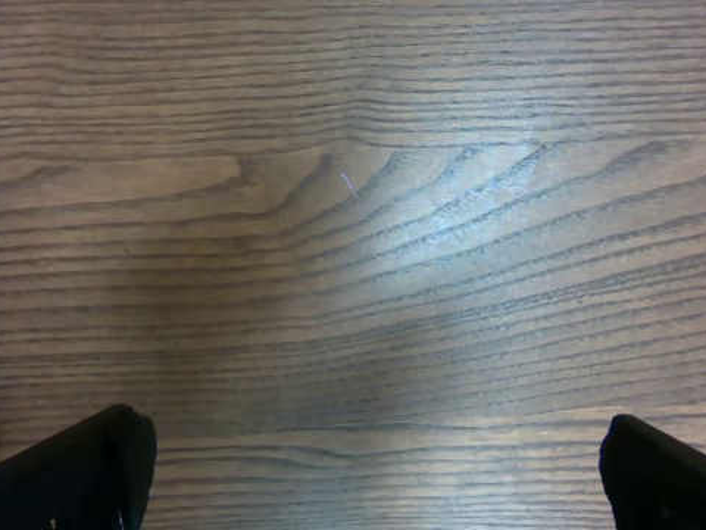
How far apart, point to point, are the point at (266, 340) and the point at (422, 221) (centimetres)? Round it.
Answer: About 9 cm
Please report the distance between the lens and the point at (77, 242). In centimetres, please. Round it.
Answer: About 21 cm
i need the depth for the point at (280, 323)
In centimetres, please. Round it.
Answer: About 21 cm
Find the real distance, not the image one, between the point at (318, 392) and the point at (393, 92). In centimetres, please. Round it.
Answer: About 13 cm
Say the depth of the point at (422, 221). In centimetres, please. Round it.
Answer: About 21 cm
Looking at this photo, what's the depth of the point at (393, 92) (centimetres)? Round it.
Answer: About 20 cm
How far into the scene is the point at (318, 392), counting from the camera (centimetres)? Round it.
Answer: About 21 cm
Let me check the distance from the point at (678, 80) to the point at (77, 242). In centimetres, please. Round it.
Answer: About 27 cm
